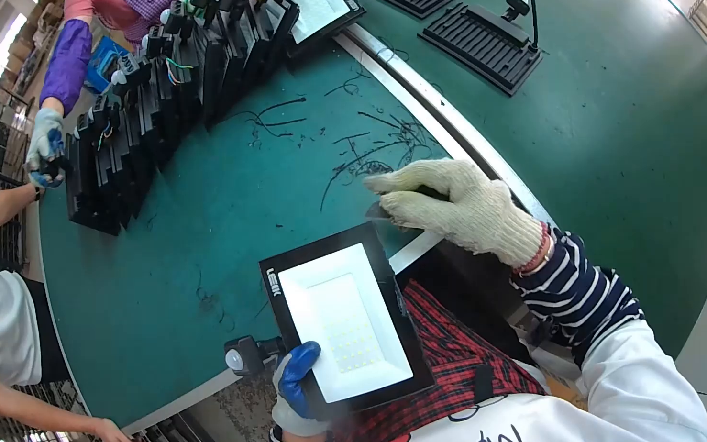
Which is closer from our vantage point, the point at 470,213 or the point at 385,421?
the point at 470,213

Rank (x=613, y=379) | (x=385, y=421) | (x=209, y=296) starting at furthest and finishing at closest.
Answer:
1. (x=209, y=296)
2. (x=385, y=421)
3. (x=613, y=379)

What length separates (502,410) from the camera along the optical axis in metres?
0.21

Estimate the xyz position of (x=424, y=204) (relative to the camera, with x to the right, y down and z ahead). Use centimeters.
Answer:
(6.1, -1.4, 25.1)

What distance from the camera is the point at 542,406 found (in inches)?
7.55

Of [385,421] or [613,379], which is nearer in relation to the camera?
[613,379]

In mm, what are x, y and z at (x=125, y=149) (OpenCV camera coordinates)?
(-345, -102, 335)

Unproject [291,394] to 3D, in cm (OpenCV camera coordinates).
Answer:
(-6.6, 17.7, 25.9)

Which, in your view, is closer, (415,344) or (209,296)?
(415,344)

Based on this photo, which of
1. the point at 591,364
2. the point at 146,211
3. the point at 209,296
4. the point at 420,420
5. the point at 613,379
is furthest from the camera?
the point at 146,211

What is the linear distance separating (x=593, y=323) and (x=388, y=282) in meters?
0.24

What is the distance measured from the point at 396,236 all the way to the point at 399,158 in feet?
0.33

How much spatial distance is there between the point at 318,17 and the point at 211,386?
57.7 cm

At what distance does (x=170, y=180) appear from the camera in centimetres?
41.7

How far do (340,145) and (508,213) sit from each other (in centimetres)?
23.0

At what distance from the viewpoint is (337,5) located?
0.36 m

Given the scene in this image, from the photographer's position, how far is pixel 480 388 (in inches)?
11.57

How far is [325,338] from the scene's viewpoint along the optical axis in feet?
0.95

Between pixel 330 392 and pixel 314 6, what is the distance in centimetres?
53.8

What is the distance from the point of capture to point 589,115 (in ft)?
1.14

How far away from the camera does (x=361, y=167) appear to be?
1.205 ft

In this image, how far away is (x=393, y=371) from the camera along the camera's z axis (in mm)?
269

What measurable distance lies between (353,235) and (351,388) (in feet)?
0.52
